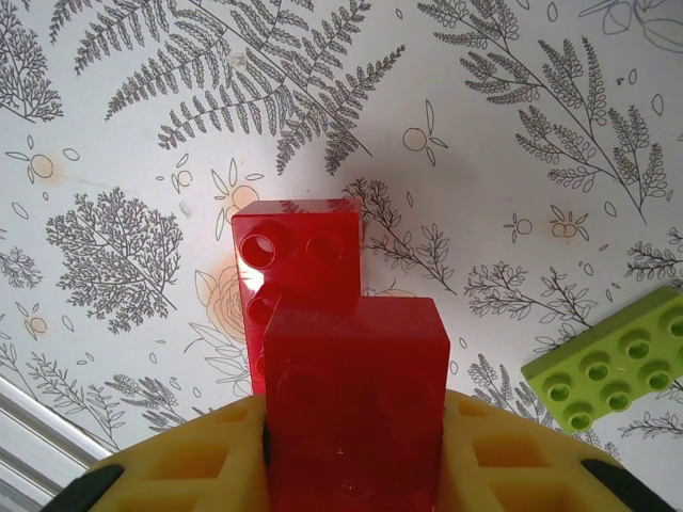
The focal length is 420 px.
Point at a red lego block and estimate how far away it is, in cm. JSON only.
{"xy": [356, 365], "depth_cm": 7.7}
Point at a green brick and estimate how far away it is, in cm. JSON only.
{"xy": [626, 357], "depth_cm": 15.3}
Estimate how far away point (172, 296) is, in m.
0.17
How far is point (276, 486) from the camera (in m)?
0.08
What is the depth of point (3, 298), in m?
0.18
